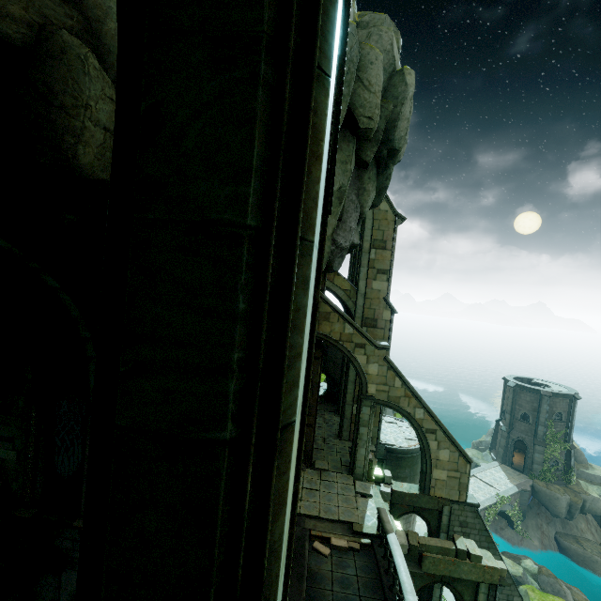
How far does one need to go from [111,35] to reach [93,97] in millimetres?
1768

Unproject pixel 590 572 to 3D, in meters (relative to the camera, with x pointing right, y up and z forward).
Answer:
(26.89, -25.23, 27.89)

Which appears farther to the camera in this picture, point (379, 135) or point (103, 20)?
point (379, 135)

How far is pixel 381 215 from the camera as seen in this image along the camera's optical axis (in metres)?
20.3

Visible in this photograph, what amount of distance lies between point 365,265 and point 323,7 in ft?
64.8

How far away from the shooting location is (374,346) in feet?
53.5

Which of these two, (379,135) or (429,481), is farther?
(429,481)

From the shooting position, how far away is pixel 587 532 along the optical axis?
101 feet

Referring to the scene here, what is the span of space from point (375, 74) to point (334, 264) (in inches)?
276

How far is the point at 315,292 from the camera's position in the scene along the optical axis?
3211 millimetres

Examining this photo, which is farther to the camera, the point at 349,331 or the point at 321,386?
the point at 321,386

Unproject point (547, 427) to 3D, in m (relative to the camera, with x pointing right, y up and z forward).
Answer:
(27.43, -14.16, 33.44)

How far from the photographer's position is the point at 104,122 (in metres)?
6.89

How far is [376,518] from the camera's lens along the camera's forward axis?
13.7 metres

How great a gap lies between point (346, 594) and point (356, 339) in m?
10.1

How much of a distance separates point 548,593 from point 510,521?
305 inches

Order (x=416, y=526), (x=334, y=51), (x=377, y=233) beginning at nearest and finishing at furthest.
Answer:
(x=334, y=51), (x=377, y=233), (x=416, y=526)

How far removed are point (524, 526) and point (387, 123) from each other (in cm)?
4083

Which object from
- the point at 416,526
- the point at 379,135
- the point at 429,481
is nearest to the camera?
the point at 379,135

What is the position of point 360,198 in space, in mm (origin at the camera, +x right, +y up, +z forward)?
(2696, 4606, 13586)

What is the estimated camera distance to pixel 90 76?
6316 millimetres

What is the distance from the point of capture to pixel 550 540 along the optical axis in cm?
3028

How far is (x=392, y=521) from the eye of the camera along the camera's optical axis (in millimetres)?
14031
